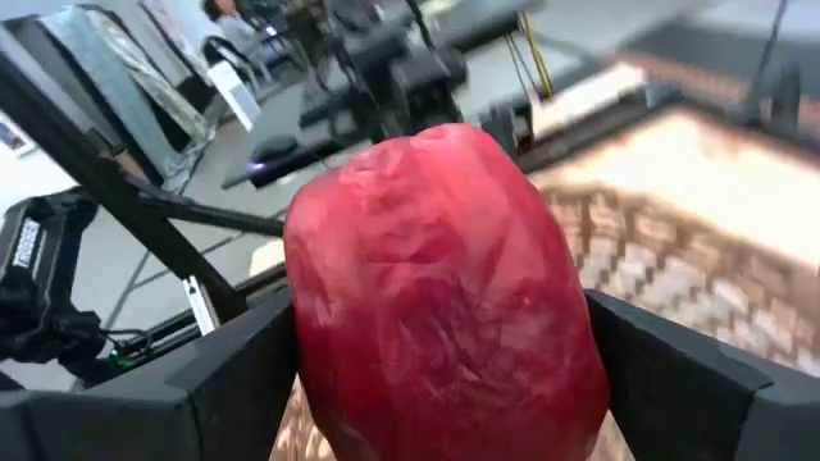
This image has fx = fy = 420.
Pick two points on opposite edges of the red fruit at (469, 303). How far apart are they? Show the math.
True size ≈ 6.0 cm
Edge pixels: (300, 349), (575, 276)
Apparent size = √((575 − 300)² + (349 − 276)²) = 285 px
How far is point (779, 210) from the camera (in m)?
0.408
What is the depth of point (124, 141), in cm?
362.1
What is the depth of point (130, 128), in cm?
361.6
